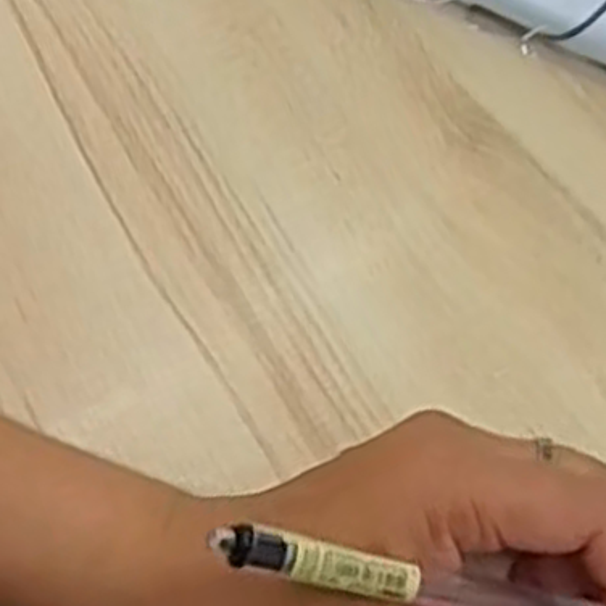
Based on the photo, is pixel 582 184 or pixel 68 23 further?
pixel 68 23

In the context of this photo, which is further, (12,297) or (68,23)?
(68,23)

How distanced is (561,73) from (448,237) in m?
0.081

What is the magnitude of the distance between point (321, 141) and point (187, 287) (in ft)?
0.243

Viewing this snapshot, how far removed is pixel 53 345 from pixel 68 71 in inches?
4.27

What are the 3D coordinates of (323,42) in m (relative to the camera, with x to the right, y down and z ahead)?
(0.007, -0.099, 0.414)

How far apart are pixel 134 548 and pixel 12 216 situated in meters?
0.154

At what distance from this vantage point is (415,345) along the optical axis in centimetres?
36.2

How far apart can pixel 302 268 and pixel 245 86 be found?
0.077 meters

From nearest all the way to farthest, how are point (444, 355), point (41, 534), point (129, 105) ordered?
1. point (41, 534)
2. point (444, 355)
3. point (129, 105)

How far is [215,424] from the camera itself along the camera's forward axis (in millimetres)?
353

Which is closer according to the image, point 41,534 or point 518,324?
point 41,534

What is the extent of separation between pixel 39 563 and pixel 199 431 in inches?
3.19

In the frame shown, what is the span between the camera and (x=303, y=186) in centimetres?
39.1

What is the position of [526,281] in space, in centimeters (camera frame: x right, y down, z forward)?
(7.6, -0.7, 37.0)

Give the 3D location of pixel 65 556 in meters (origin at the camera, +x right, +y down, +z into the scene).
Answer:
(-0.057, 0.061, 0.281)

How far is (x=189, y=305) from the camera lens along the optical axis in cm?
37.2

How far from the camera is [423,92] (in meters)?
0.403

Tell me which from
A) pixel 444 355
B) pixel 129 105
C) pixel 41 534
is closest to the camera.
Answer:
pixel 41 534

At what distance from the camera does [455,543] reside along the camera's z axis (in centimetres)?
26.8

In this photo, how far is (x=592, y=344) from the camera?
0.358 metres

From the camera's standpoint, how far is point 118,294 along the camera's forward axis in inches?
14.79

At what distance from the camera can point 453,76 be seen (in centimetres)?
40.3
